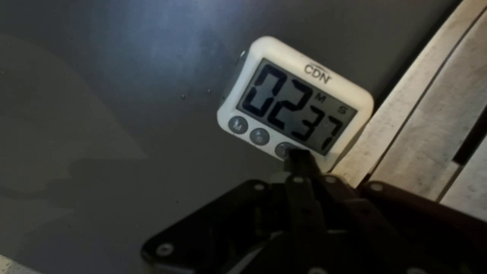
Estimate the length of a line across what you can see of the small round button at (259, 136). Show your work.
True size ≈ 1.2 cm
Edges: (253, 130), (266, 143)
Size in pixels = √((266 − 253)² + (143 − 130)²) = 18 px
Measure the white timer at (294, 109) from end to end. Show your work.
True size ≈ 7.9 cm
Edges: (234, 75), (350, 141)
Size in pixels = √((350 − 234)² + (141 − 75)²) = 133 px
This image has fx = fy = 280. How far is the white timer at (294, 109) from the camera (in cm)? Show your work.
Distance = focal length × true size ÷ size in pixels = 280 × 7.9 ÷ 133 = 16.6 cm
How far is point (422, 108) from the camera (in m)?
0.172
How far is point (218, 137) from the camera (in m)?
0.202
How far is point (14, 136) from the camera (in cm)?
21.8
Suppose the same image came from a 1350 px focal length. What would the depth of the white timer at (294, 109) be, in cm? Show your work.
Distance = focal length × true size ÷ size in pixels = 1350 × 7.9 ÷ 133 = 80.2 cm
